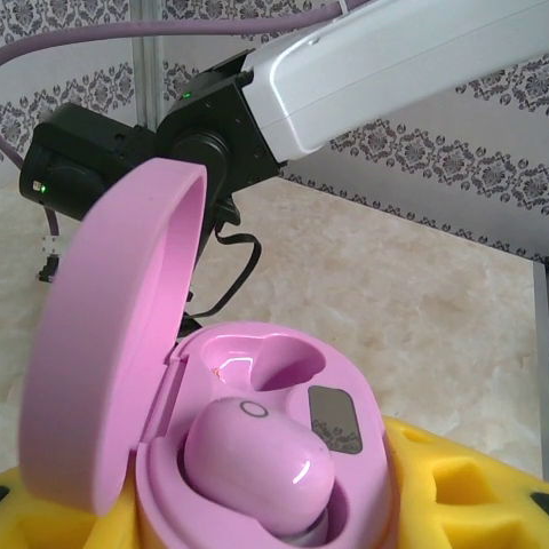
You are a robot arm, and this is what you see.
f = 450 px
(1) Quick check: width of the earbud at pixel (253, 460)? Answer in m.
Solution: ~0.014 meters
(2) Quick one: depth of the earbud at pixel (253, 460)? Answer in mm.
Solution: ~58 millimeters
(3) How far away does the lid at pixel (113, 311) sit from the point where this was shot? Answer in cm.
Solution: ~5.0 centimeters
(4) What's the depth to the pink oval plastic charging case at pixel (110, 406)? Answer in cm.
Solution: ~4.9 centimeters
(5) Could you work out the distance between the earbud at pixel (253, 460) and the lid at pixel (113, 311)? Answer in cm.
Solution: ~2.6 centimeters
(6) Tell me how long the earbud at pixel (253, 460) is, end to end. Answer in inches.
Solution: ~0.8 inches
